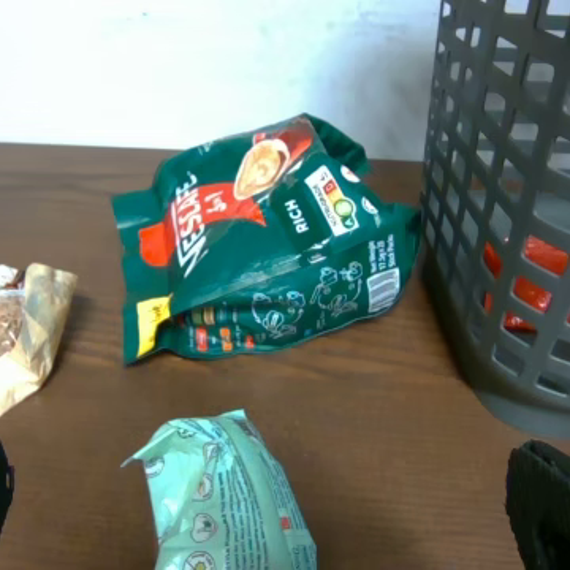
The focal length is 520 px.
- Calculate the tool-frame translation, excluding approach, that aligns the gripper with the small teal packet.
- Lining up the fingers on the small teal packet means moving them 0.010 metres to the left and 0.101 metres down.
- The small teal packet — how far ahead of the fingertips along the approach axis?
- The forward distance from the fingertips along the approach axis to the small teal packet is 0.069 metres.
